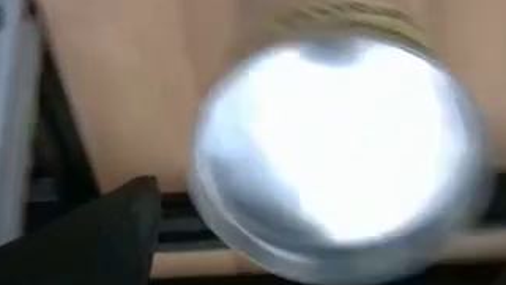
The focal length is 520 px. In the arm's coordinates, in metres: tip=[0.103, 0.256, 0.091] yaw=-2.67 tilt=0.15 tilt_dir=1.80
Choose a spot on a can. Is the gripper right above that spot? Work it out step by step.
Can: at (339, 175)
Spot straight below the gripper: (343, 173)
Gap right in the image ≈ 0.000 m
Gap up in the image ≈ -0.001 m
Image right, in the arm's axes = (cos(yaw), sin(yaw)) = (cos(-2.67), sin(-2.67)) = (-0.891, -0.454)
Image up, in the arm's axes = (-sin(yaw), cos(yaw)) = (0.454, -0.891)
Move = gap right × image right + gap up × image up = 0.000 × (-0.891, -0.454) + (-0.001) × (0.454, -0.891) = (0.000, 0.001) m
Goal = tip + move = (0.103, 0.256) + (0.000, 0.001) = (0.103, 0.257) m
Distance to move = √(0.000² + 0.001²) = 0.001 m
Lined up (within 0.02 m)? 0.001 < 0.02, so yes
